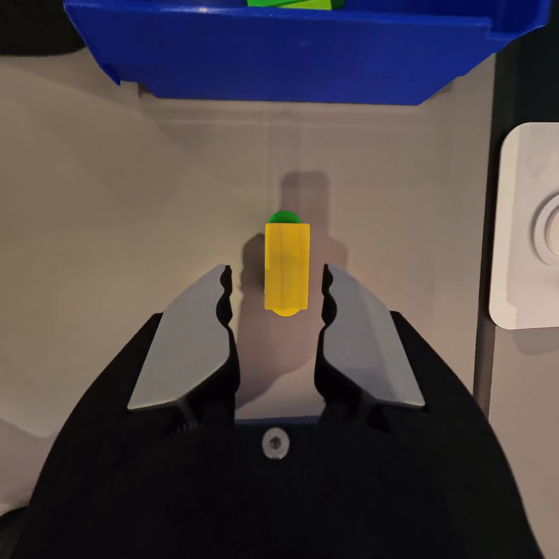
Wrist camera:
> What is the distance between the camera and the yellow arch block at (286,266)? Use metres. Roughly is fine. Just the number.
0.16
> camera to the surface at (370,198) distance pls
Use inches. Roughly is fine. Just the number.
10
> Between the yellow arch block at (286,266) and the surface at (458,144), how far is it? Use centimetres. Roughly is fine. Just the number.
25
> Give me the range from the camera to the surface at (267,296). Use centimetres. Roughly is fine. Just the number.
16
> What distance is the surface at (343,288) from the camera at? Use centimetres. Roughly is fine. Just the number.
11
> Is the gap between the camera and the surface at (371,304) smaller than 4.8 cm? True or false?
false
